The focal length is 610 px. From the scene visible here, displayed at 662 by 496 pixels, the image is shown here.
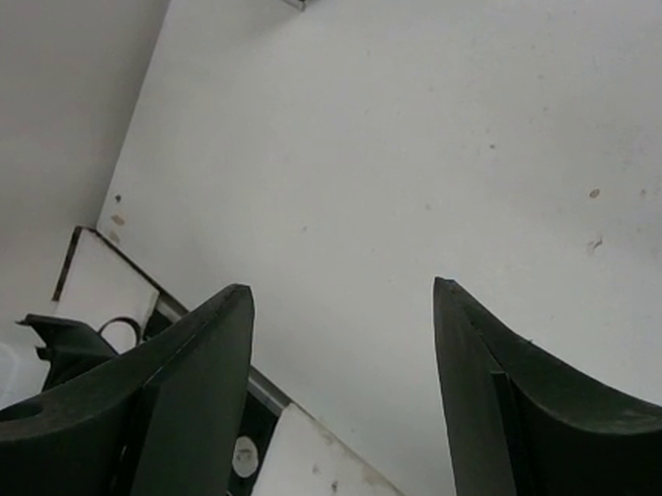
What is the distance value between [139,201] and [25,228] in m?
0.142

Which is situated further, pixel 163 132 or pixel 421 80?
pixel 163 132

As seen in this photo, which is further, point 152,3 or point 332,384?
point 152,3

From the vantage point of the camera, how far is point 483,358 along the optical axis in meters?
0.093

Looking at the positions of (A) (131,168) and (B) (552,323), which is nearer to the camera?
(B) (552,323)

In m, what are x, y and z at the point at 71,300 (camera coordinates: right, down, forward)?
(-0.295, 0.059, 0.710)

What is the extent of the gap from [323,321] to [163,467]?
35.2cm

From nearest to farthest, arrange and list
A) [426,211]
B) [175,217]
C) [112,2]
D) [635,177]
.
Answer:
[635,177]
[426,211]
[175,217]
[112,2]

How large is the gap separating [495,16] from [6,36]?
49.0cm

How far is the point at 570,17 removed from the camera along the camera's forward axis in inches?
13.11

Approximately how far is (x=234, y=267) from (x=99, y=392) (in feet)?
1.423

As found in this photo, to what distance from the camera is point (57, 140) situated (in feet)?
2.200

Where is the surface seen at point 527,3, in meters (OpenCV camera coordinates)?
(0.119, -0.148, 0.354)

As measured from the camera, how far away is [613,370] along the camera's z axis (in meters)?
0.295

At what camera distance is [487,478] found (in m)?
0.083

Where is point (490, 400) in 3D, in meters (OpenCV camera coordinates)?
(0.021, 0.020, 0.079)

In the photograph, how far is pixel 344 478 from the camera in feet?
1.316

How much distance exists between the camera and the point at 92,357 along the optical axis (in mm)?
408

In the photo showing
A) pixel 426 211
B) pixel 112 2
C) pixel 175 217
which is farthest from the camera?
pixel 112 2

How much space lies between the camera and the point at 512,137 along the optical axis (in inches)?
13.79

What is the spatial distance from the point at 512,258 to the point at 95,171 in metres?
0.533

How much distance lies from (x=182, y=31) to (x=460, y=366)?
2.011 ft

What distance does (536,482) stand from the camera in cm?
5.9
